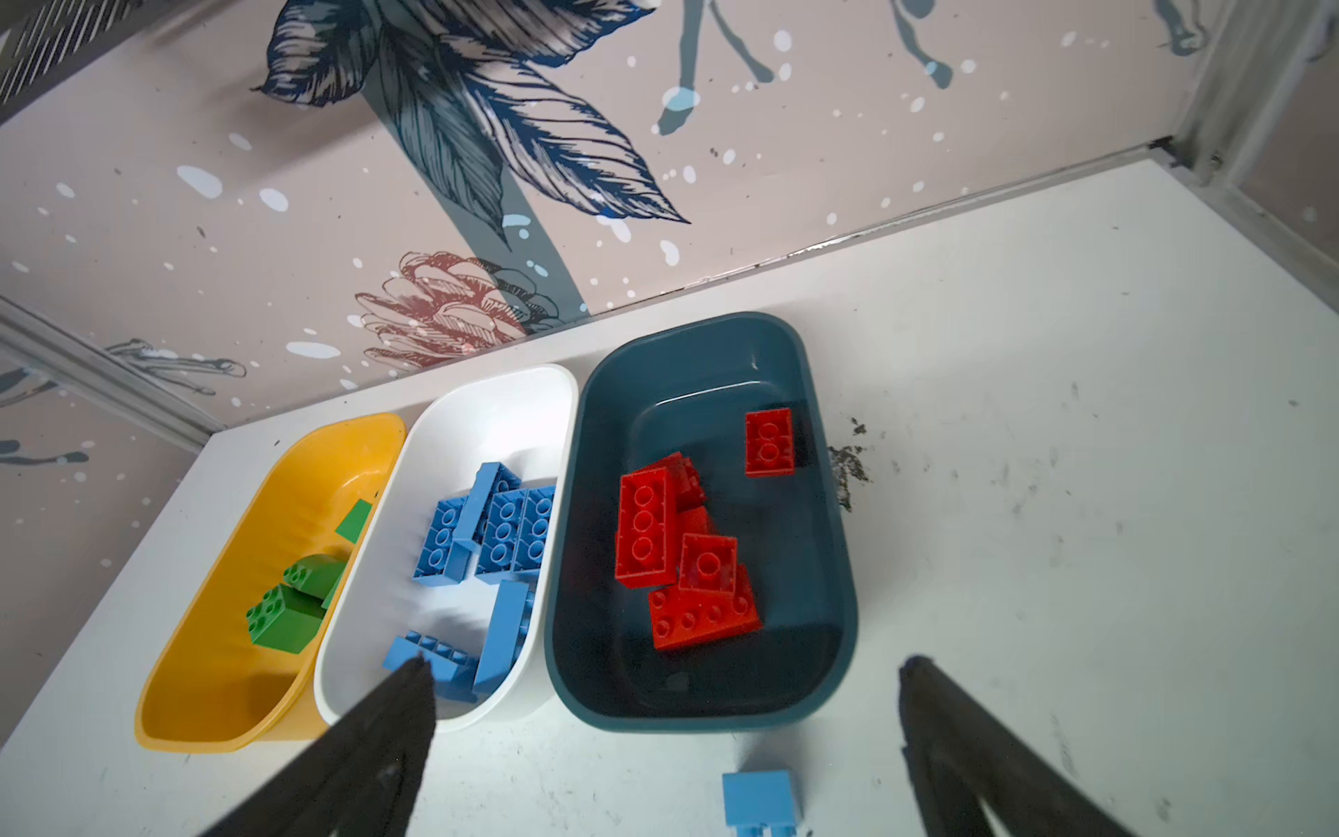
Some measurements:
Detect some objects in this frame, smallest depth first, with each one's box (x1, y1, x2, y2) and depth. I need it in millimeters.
blue toy brick: [723, 771, 799, 837]; 214 mm
red toy brick: [678, 533, 738, 597]; 273 mm
red toy brick: [648, 565, 762, 651]; 278 mm
red toy brick: [615, 467, 680, 589]; 279 mm
blue toy brick: [474, 580, 534, 695]; 302 mm
red toy brick: [637, 452, 706, 511]; 317 mm
red toy brick: [746, 408, 795, 478]; 321 mm
blue toy brick: [413, 497, 467, 586]; 366 mm
blue toy brick: [476, 486, 555, 584]; 367 mm
yellow bin: [135, 414, 406, 753]; 369 mm
green toy brick: [246, 585, 325, 654]; 373 mm
blue toy brick: [454, 462, 520, 555]; 381 mm
dark teal bin: [545, 312, 857, 732]; 390 mm
green toy brick: [282, 554, 345, 599]; 401 mm
green toy brick: [335, 499, 372, 543]; 405 mm
white bin: [315, 365, 579, 732]; 431 mm

